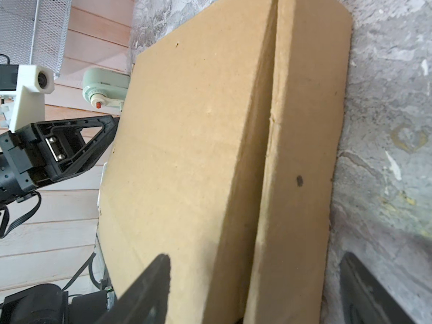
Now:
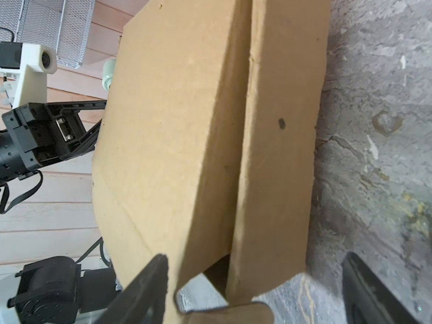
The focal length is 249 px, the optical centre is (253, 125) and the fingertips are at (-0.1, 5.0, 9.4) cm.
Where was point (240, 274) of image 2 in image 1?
out of view
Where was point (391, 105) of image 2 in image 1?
[413, 117]
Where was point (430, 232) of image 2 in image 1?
out of view
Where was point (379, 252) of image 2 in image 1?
[409, 289]
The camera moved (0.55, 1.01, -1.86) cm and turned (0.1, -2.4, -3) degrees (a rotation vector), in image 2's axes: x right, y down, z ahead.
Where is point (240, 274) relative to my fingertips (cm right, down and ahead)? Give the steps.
Match in image 1: out of view, so can't triangulate
Estimated depth ≈ 10.9 cm
Right of the camera ≈ -0.6 cm
Down from the camera ≈ 6.1 cm
Offset = (right, down, depth) - fingertips = (-0.6, 6.1, 10.9) - (-0.1, 5.0, 9.4) = (-0.5, 1.1, 1.5) cm
Is that point where the fingertips would close? maybe
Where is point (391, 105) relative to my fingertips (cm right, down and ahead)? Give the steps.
Match in image 1: (413, 117)
Lens distortion: small
Corrected for the turn = (413, 117) rotated by (-0.1, 2.4, 3) degrees = (428, 126)
Disparity in x = 428 - 391 = 37 px
Pixels from centre = 428 - 253 = 175 px
Depth = (focal length · move right - pixels from centre · move ahead) / disparity = (249 · 0.55 - 175 · (-1.86)) / 37 = (136.95 - (-325.5)) / 37 = 462.45 / 37 = 12.5 cm
Right of the camera = (x - centre x) · depth / focal length = (391 - 253) · 12.5 / 249 = 6.9 cm
Down from the camera = (y - centre y) · depth / focal length = (105 - 125) · 12.5 / 249 = -1.0 cm
Offset = (right, down, depth) - fingertips = (6.9, -1.0, 12.5) - (-0.1, 5.0, 9.4) = (7.0, -6.0, 3.1) cm
Is that point where the fingertips would close? no
